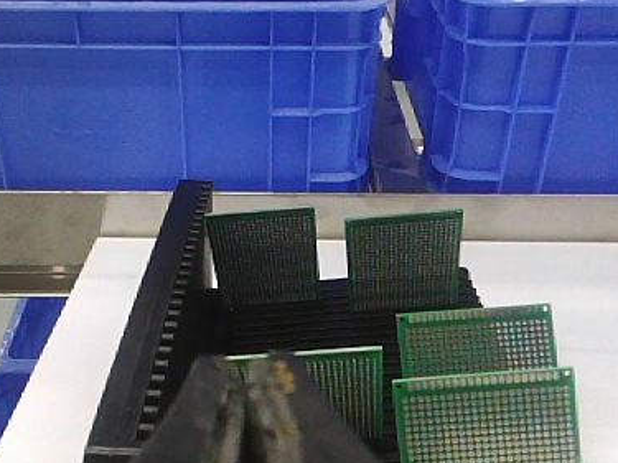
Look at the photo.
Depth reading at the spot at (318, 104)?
582 mm
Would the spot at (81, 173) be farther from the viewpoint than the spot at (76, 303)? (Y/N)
Y
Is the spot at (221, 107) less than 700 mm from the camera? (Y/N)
Y
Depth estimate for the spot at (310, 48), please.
554 mm
